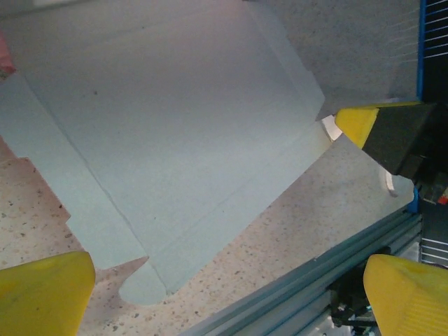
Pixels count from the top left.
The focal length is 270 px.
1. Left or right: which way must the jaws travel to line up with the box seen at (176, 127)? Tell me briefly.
The answer is left.
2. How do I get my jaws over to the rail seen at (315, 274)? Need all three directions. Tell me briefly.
About 4.8 inches right, 9.0 inches down and 7.9 inches forward.
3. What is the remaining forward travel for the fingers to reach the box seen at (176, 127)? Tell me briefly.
Roughly 5.1 inches.
